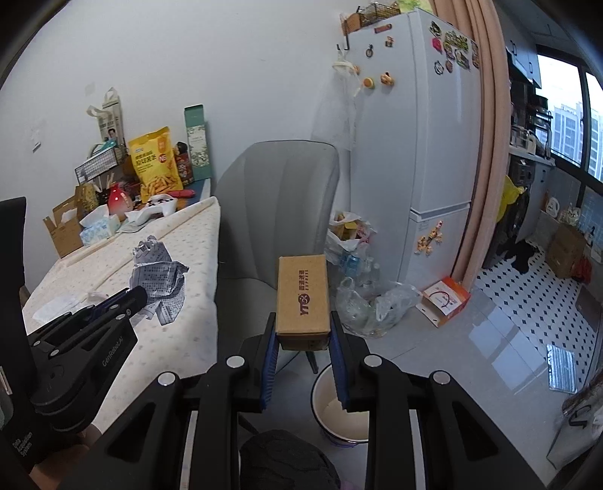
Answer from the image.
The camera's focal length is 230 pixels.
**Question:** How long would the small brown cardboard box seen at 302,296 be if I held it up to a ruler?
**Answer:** Around 5.1 centimeters.

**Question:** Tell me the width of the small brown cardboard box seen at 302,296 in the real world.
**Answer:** Around 2.5 centimeters.

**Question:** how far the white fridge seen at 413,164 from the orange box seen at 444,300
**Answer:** Around 72.8 centimeters.

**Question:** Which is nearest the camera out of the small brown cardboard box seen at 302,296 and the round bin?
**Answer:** The small brown cardboard box.

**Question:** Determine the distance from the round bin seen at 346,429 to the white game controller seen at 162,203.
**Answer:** Around 89.1 centimeters.

